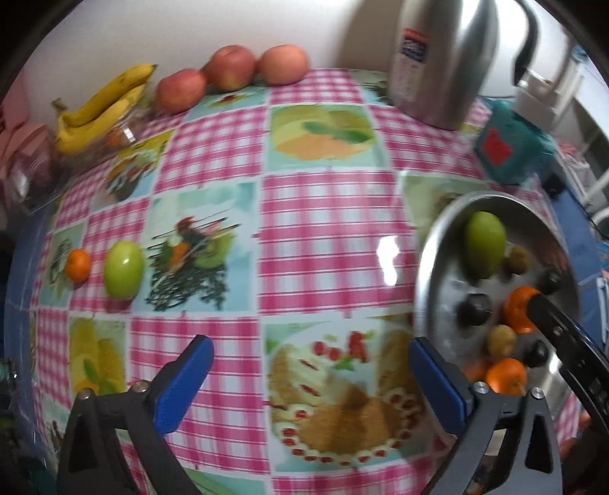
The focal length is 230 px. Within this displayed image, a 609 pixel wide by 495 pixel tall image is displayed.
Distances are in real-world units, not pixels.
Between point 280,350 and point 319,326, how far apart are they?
0.031m

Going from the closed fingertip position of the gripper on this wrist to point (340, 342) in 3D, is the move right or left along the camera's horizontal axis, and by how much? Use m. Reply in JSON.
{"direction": "right", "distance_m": 0.021}

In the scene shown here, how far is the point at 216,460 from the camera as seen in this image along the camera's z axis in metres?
0.122

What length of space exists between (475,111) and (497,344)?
1.212 feet

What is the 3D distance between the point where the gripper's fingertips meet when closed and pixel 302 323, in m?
0.027

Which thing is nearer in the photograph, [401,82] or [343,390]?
[343,390]

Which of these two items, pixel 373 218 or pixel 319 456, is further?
pixel 373 218

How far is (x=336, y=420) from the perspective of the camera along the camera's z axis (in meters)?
0.134

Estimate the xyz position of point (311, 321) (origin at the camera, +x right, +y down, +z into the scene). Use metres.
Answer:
(0.002, 0.036, 0.157)

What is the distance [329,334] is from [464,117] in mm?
317

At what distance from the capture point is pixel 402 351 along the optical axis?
5.83 inches

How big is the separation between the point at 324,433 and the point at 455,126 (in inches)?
14.28

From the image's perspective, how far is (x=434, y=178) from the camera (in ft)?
0.638

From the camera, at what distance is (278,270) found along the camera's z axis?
169mm

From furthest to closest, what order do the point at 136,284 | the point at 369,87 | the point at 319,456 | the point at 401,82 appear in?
the point at 369,87
the point at 401,82
the point at 136,284
the point at 319,456

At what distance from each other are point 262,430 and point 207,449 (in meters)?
0.050

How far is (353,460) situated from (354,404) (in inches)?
1.83

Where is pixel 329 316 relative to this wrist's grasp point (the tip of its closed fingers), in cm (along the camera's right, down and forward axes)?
(1.4, -0.1, 2.7)

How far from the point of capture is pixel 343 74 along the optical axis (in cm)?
26.9

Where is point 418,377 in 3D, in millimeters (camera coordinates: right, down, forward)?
(52, 51, 93)

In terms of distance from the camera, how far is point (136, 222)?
0.189m

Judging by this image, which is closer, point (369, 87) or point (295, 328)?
point (295, 328)

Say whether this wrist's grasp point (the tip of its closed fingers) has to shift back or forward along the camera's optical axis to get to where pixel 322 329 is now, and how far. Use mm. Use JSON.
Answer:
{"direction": "forward", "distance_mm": 24}

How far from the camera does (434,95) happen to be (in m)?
0.188

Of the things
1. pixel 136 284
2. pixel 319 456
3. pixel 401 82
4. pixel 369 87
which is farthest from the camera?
pixel 369 87

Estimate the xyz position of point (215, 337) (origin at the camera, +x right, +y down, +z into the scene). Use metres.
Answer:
(-0.067, 0.050, 0.154)

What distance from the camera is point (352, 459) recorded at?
12.3cm
